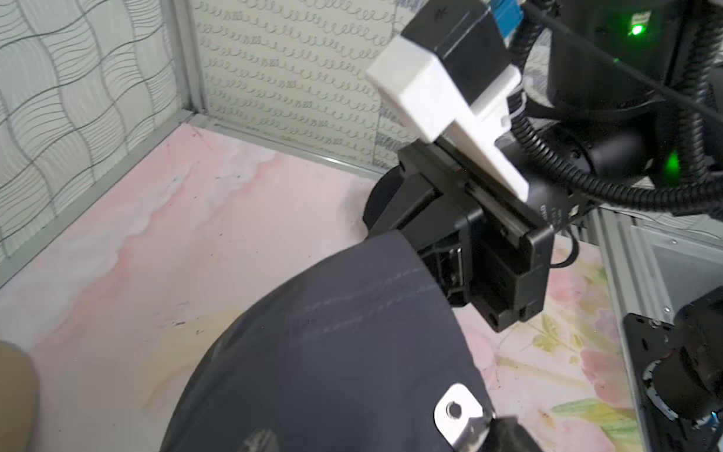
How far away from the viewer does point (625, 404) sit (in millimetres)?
431

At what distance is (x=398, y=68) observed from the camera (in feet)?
0.475

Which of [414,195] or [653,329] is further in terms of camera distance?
[653,329]

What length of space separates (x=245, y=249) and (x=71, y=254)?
19.1 centimetres

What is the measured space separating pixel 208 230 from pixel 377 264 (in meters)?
0.423

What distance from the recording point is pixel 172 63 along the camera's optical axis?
68.1cm

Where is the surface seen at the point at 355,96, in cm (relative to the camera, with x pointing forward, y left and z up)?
(66.1, 0.7, 20.2)

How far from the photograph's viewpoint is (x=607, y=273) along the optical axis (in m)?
0.566

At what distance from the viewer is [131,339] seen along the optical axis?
425mm

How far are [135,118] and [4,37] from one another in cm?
20.7

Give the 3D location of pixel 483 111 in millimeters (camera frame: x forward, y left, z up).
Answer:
(153, -49, 43)

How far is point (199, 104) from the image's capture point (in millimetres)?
737

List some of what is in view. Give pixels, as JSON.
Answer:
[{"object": "metal buckle", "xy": [462, 423]}]

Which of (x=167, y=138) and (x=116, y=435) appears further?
(x=167, y=138)

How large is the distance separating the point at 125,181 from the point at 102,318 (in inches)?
8.22

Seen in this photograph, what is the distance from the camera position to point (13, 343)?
41.1 cm

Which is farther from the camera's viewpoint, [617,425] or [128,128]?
[128,128]

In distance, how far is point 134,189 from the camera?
56.4 centimetres
